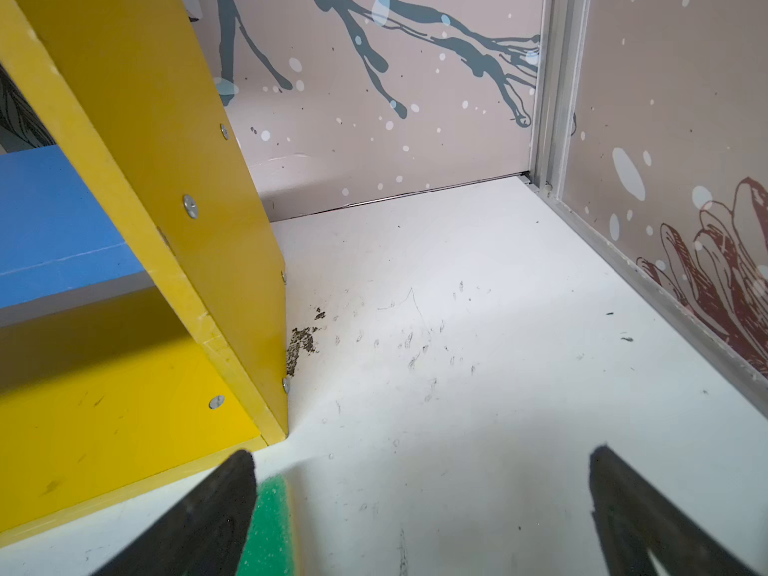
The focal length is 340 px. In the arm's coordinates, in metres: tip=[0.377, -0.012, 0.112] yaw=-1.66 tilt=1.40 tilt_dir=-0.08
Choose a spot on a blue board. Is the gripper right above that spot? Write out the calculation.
Blue board: at (32, 238)
Going straight down, the gripper lands: below the image
Error right in the image ≈ -0.156 m
Error up in the image ≈ 0.073 m
Image right, in the arm's axes = (cos(yaw), sin(yaw)) = (cos(-1.66), sin(-1.66)) = (-0.089, -0.996)
Image up, in the arm's axes = (-sin(yaw), cos(yaw)) = (0.996, -0.089)
Move = error right · image right + error up · image up = -0.156 · (-0.089, -0.996) + 0.073 · (0.996, -0.089) = (0.087, 0.149) m
Target = tip + move = (0.377, -0.012) + (0.087, 0.149) = (0.464, 0.137) m
Distance to move = √(0.087² + 0.149²) = 0.173 m
Lined up (within 0.02 m)? 0.173 ≥ 0.02, so no
